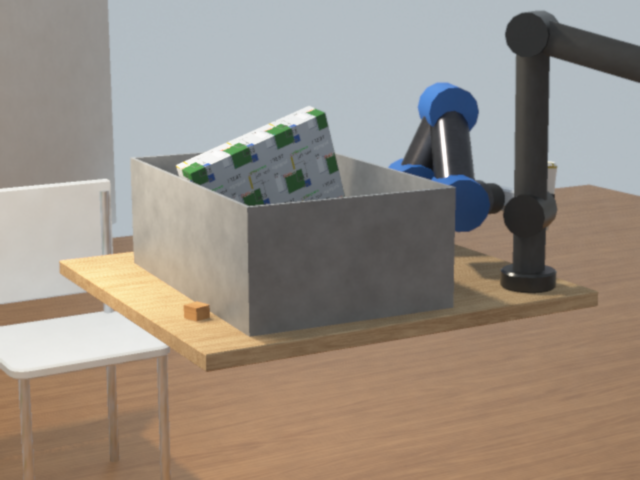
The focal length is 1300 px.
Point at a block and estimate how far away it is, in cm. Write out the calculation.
Location: (196, 311)
Opposite edges: (184, 312), (209, 312)
Apparent span = 209 - 184 = 25 px
Real span: about 4.4 cm
Depth = focal length * real span / apparent span = 1300 * 4.4 / 25 = 228.8 cm
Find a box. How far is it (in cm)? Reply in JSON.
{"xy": [272, 163], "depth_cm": 247.0}
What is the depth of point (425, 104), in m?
2.757
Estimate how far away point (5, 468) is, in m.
3.841
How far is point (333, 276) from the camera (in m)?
2.222
